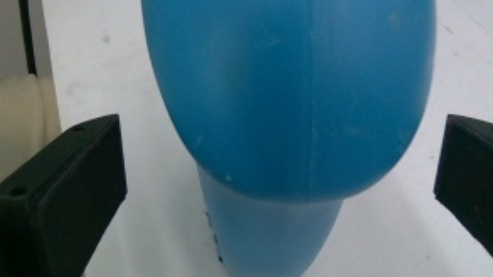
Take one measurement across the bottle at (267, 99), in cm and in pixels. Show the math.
Real size: about 4.1 cm
Edge pixels: (162, 99), (426, 99)
Size in the image = 426 - 162 = 264 px
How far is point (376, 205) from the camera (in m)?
0.201
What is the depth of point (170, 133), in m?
0.226
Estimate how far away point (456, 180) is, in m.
0.089
